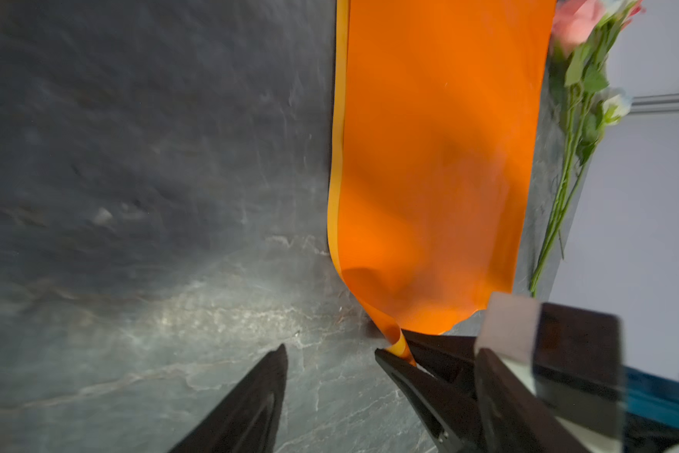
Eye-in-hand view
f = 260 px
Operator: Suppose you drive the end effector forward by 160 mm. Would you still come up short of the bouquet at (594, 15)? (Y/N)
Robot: Y
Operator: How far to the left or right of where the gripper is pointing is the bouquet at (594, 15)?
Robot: right: 24.7 cm
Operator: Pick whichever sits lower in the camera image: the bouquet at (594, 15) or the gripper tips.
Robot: the gripper tips
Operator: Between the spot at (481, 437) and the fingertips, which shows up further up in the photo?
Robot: the fingertips
